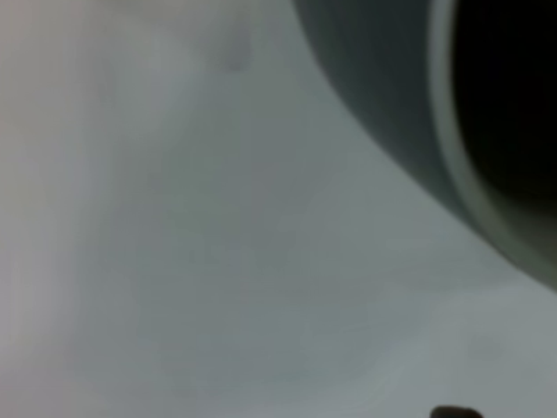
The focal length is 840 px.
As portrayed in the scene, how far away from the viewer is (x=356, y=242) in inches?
8.09

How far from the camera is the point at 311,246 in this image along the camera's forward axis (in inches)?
8.05

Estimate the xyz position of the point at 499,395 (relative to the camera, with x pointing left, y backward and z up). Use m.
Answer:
(-0.062, -0.233, -0.052)

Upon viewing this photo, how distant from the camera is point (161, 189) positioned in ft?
0.63

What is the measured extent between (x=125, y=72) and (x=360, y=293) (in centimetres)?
7.9

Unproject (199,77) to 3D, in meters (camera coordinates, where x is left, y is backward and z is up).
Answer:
(0.017, -0.183, 0.028)

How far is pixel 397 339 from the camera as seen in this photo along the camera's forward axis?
0.721ft

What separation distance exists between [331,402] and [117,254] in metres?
0.07

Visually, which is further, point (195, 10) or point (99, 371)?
point (99, 371)

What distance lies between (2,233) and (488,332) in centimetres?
12.4

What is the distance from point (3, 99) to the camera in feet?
0.59

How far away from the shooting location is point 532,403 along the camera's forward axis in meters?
0.24

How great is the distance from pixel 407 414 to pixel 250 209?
0.08 m

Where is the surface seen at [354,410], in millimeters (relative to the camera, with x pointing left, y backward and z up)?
(-21, -228, -55)

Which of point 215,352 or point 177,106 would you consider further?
point 215,352

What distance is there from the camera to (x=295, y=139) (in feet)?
0.63

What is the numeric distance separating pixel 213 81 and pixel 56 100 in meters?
0.03

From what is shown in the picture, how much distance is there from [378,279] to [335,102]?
4.9 cm

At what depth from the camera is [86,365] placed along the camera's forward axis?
0.21 meters

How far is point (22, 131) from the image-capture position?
0.18m
